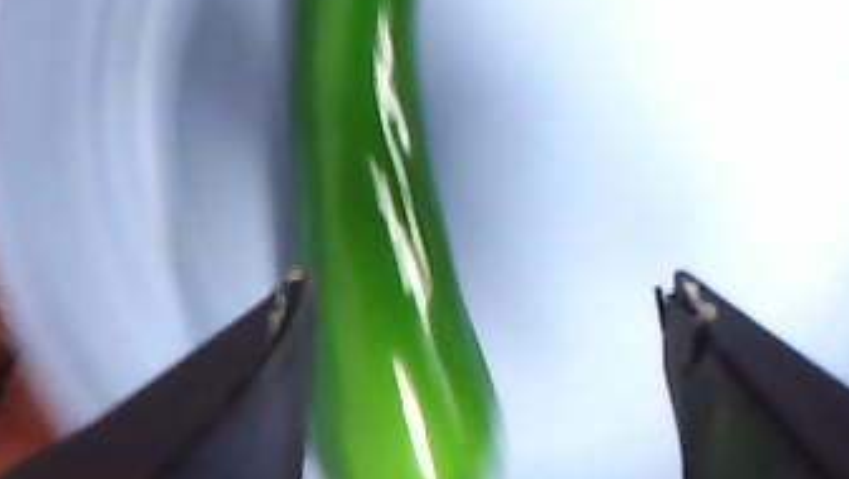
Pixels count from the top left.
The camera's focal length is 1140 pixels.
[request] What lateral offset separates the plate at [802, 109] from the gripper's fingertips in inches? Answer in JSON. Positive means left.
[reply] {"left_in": -3.1}
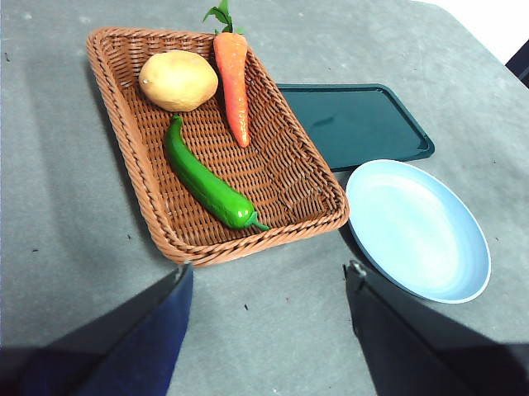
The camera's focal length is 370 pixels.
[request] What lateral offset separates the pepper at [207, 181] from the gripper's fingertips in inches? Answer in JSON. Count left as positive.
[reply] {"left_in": 2.4}
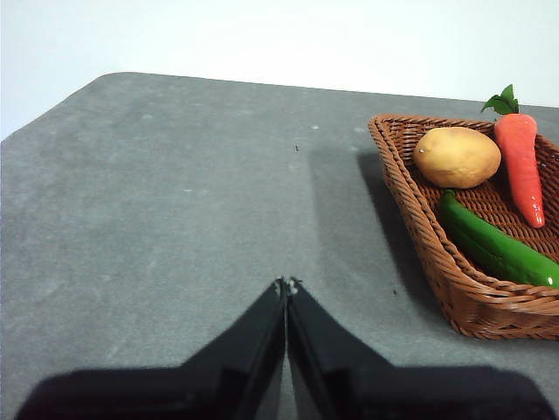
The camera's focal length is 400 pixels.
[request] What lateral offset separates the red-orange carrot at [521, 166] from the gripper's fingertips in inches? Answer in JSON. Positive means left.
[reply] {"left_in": -9.0}
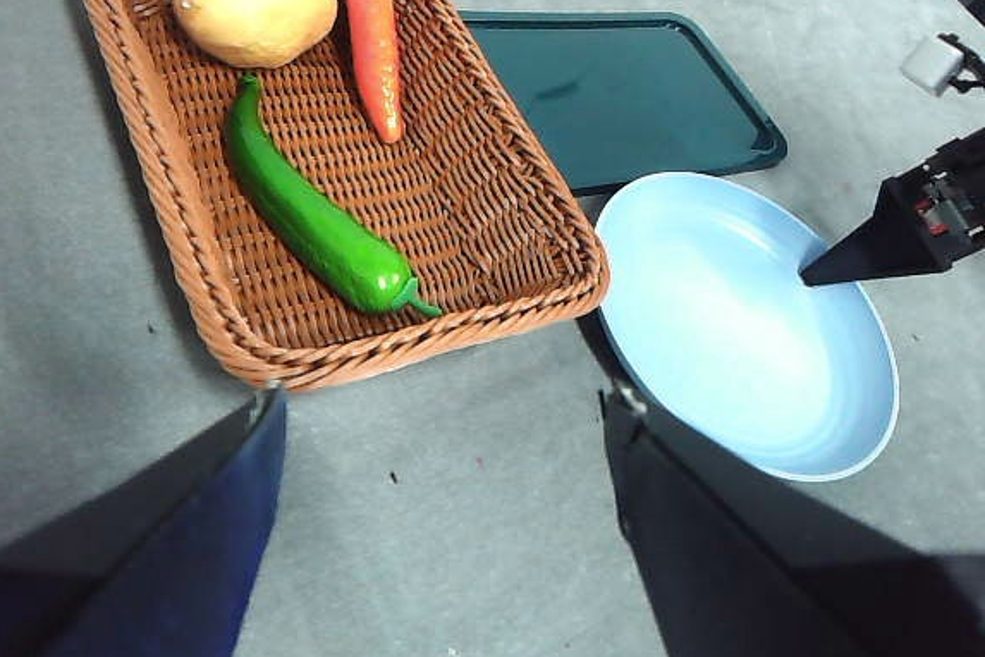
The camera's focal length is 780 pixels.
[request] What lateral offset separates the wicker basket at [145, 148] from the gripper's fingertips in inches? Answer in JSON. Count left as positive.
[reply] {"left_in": 4.8}
